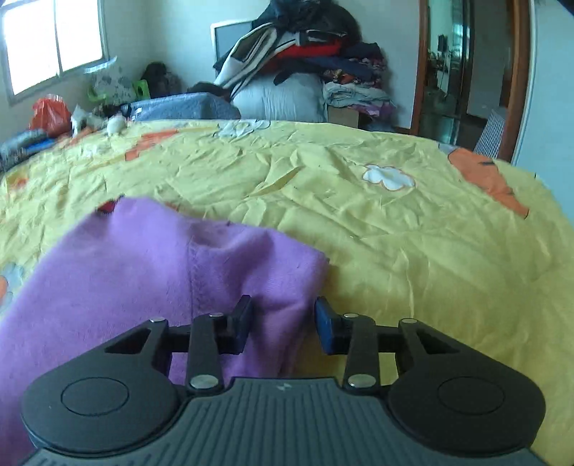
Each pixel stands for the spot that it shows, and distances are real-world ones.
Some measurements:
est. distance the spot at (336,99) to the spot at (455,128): 2.24 m
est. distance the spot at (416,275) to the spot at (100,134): 0.85 m
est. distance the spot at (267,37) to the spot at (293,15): 0.23 m
